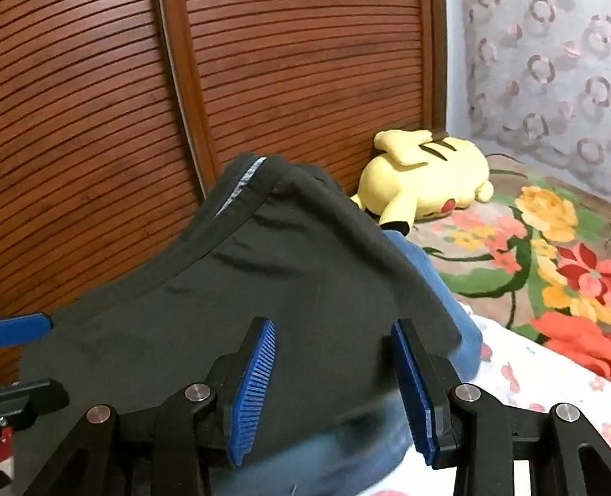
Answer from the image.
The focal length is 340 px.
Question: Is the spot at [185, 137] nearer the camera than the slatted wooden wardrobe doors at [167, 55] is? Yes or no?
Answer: no

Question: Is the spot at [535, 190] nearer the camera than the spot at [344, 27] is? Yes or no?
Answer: no

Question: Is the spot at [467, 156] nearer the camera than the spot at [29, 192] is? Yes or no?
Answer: no

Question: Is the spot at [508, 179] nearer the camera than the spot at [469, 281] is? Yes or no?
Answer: no

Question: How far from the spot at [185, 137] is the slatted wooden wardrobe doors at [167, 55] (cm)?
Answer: 15.9 cm

